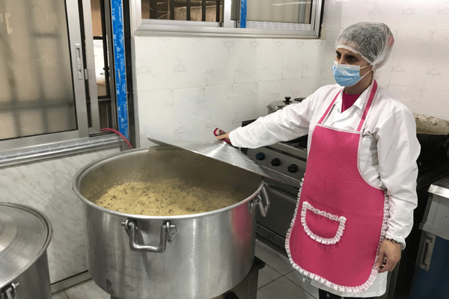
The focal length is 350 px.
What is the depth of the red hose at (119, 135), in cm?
189.6
